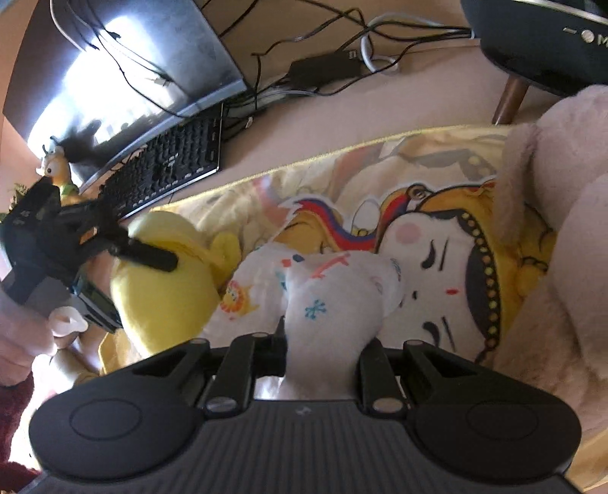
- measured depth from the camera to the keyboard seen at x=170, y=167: 41.9 centimeters
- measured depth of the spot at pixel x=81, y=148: 46.0 centimeters
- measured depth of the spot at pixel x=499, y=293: 16.1 centimeters
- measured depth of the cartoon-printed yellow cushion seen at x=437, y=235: 20.2 centimeters
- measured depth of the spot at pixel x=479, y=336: 15.7 centimeters
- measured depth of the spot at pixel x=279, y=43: 37.2 centimeters
